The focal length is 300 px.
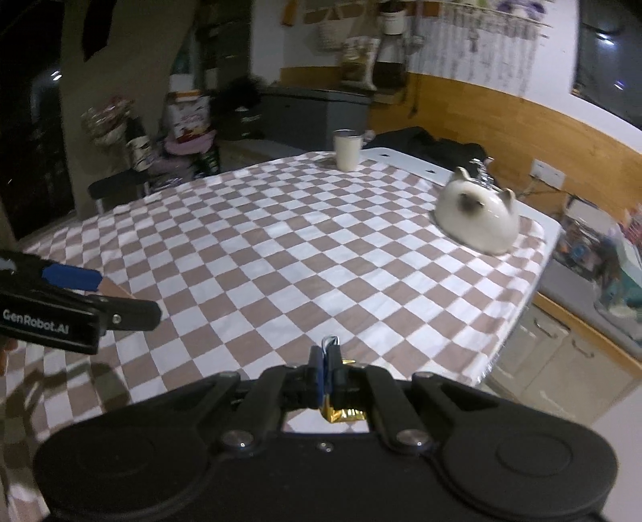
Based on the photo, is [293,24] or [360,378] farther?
[293,24]

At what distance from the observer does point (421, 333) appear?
329mm

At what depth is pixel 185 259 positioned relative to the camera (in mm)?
414

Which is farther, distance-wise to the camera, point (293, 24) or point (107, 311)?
point (293, 24)

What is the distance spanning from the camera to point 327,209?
0.558 meters

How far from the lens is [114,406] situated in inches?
8.69

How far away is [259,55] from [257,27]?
0.250 meters

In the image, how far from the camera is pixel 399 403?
0.229 ft

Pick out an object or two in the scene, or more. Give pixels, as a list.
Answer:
- gold foil wrapper (345, 413)

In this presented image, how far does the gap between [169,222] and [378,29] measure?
5.422 ft

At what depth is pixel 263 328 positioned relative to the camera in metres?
0.325

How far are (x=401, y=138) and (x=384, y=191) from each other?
0.678 m

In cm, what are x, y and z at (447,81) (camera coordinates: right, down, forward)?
(61.3, -101.6, 119.4)

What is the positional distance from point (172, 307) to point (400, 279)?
0.305 metres

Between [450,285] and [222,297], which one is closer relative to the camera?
[222,297]

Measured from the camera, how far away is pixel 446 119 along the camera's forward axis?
1.302m

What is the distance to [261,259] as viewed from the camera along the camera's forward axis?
1.402 feet

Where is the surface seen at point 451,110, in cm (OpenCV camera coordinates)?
(63.5, -86.5, 125.9)
